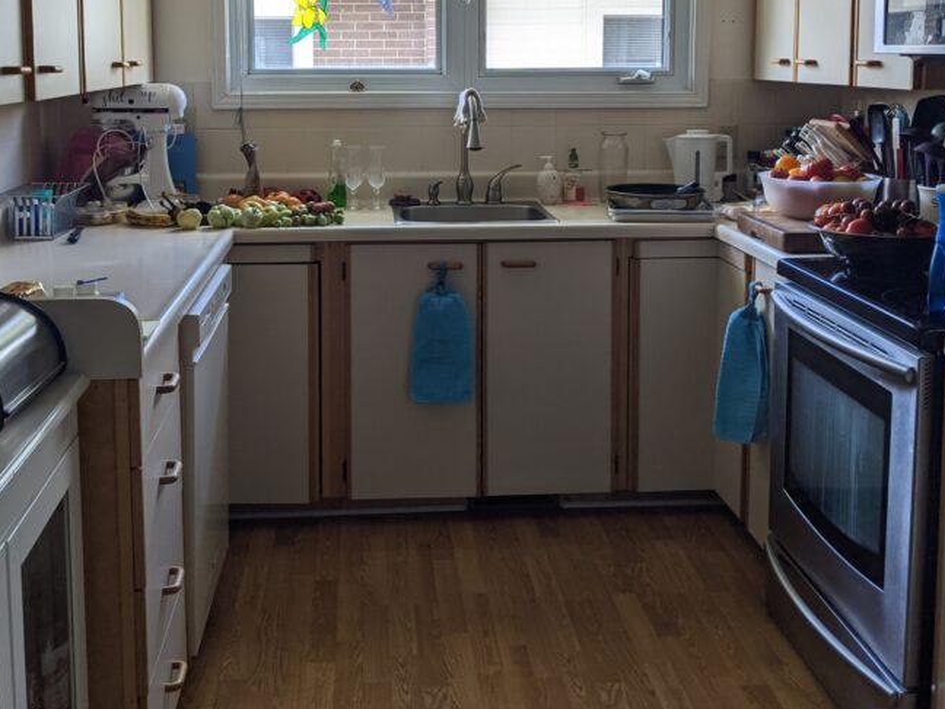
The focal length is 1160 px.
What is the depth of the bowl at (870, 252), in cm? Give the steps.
Edges: (821, 241), (933, 244)
True size ≈ 25.3 cm
Size in pixels = √((933 - 821)² + (244 - 241)²) = 112 px
Depth = focal length × true size / size in pixels = 1160 × 25.3 / 112 = 262.0 cm
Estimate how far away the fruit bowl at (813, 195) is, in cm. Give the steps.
Edges: (761, 186), (876, 191)
True size ≈ 33.2 cm
Size in pixels = √((876 - 761)² + (191 - 186)²) = 115 px
Depth = focal length × true size / size in pixels = 1160 × 33.2 / 115 = 334.9 cm
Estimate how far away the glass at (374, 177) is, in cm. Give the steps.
Edges: (376, 145), (376, 209)
True size ≈ 21.2 cm
Size in pixels = 209 - 145 = 64 px
Depth = focal length × true size / size in pixels = 1160 × 21.2 / 64 = 384.2 cm
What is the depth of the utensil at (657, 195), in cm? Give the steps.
Edges: (605, 197), (706, 198)
True size ≈ 31.9 cm
Size in pixels = √((706 - 605)² + (198 - 197)²) = 101 px
Depth = focal length × true size / size in pixels = 1160 × 31.9 / 101 = 366.4 cm
